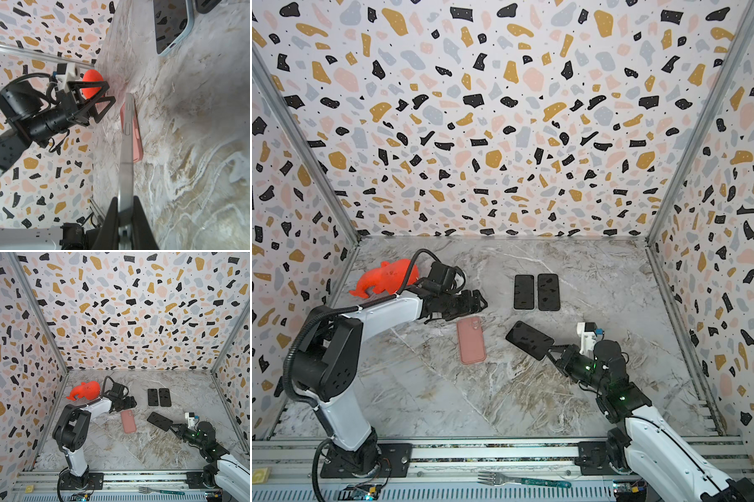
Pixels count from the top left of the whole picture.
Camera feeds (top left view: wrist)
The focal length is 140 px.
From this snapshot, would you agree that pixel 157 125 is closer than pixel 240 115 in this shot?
No

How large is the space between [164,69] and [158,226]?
0.827 feet

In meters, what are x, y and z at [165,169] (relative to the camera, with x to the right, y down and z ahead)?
(0.067, 0.068, 0.229)

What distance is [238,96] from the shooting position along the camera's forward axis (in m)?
0.138

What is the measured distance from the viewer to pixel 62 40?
703mm

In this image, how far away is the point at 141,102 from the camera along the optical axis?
31.1cm

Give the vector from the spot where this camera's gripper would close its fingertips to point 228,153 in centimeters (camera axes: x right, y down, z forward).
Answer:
(10.7, -2.3, 5.0)

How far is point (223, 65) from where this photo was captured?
15.3 cm

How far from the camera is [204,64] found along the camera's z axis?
0.173 m

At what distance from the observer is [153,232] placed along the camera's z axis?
0.249m

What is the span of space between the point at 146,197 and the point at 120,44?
1.383 ft

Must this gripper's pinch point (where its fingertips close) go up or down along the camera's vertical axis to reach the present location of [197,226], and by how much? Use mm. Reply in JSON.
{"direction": "down", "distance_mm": 66}

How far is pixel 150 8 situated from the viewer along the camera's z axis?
298 mm

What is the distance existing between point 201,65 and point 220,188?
13.6 cm

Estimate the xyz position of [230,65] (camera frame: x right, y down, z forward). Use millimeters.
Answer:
(111, -59, 145)

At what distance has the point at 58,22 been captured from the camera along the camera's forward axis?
0.609 m

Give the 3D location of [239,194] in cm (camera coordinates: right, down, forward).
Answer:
(10.9, 6.2, 13.4)

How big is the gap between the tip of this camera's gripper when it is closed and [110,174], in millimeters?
410

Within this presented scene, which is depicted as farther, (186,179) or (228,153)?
(186,179)

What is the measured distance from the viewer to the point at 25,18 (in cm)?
58.8

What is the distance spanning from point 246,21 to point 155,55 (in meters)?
0.153

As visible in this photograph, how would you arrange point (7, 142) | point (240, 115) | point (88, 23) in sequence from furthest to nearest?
1. point (88, 23)
2. point (7, 142)
3. point (240, 115)

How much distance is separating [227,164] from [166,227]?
14.2 cm

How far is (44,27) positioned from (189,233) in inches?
32.71

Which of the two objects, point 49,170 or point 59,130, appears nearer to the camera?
point 59,130

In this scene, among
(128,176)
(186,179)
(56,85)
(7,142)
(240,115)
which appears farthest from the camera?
(56,85)

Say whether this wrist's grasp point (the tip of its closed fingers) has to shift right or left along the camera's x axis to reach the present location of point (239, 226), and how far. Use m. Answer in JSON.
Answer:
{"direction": "right", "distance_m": 0.109}
